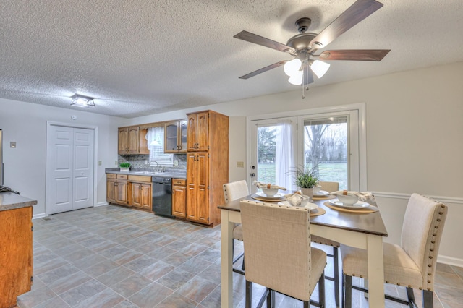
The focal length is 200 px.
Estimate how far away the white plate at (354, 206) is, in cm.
175.0
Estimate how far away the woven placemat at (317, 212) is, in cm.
160.0
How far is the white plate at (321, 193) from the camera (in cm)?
219.7
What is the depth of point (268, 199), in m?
1.954
